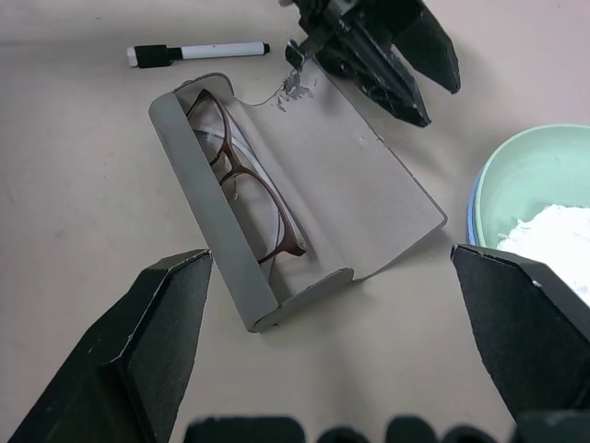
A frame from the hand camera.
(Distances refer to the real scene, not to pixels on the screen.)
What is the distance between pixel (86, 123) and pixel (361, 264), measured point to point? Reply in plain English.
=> I get 0.207 m.
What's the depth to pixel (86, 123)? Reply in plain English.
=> Around 0.247 m.
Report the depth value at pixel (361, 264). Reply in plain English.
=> 0.215 m, roughly.
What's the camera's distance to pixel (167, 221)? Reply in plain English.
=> 0.217 m, roughly.
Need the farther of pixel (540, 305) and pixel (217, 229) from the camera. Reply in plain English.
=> My answer is pixel (217, 229).
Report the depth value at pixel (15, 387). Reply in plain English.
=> Roughly 0.166 m.
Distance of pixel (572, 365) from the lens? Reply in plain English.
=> Somewhere near 0.062 m.
